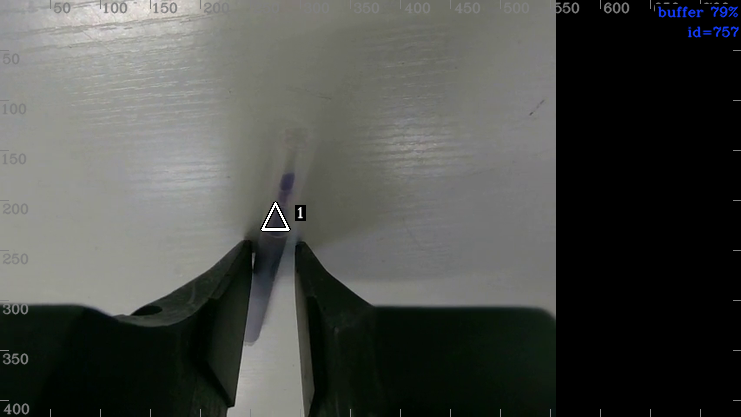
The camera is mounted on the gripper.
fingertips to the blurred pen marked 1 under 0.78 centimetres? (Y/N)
N

